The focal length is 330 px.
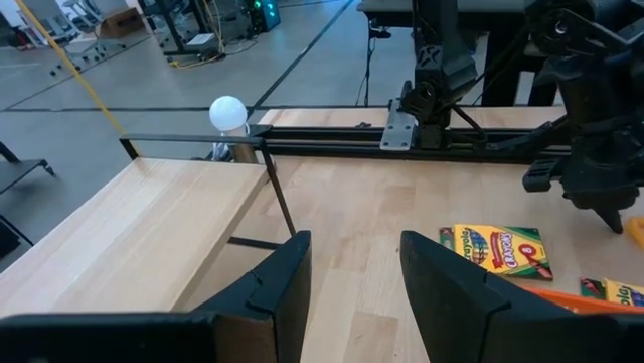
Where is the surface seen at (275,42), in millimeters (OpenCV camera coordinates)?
(-639, -1826, 4191)

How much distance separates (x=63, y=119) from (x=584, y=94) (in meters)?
4.361

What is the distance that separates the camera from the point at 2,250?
189.5 cm

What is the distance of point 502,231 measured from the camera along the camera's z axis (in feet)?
1.333

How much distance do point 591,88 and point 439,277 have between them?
33.9 cm

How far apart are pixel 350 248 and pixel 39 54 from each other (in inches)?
268.62

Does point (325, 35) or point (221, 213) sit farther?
point (325, 35)

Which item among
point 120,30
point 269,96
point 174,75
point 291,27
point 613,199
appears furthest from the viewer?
point 120,30

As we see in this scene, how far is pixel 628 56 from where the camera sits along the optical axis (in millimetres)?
295

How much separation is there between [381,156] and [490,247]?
0.813ft

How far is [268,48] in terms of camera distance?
13.294ft

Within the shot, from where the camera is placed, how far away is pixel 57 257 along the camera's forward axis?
1.016 ft

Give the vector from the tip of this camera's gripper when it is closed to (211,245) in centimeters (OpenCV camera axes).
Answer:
(-10.9, 3.4, 17.5)

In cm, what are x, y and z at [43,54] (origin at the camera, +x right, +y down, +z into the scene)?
(-442.7, -203.8, 508.0)

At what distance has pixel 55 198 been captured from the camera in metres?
2.252

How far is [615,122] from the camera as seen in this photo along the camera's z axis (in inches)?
12.11

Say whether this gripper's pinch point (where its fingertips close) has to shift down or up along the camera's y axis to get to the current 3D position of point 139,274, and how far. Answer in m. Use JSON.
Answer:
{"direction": "down", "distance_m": 0.058}

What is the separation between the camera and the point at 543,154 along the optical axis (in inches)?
19.47

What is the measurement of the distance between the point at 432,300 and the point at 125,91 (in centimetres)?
453.1

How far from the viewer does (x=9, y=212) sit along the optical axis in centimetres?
221.5

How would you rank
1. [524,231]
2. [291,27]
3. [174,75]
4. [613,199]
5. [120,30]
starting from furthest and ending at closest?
[120,30]
[291,27]
[174,75]
[524,231]
[613,199]

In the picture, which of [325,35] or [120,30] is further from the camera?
[120,30]

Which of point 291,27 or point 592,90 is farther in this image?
point 291,27

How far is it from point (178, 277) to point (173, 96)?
11.671 feet

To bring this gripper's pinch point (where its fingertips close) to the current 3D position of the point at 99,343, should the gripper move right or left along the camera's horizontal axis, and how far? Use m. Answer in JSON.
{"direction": "left", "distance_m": 0.036}

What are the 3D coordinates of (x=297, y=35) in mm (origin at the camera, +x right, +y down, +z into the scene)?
(-359, -1948, 4259)

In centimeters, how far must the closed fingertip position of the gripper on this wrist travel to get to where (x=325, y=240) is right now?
35.9
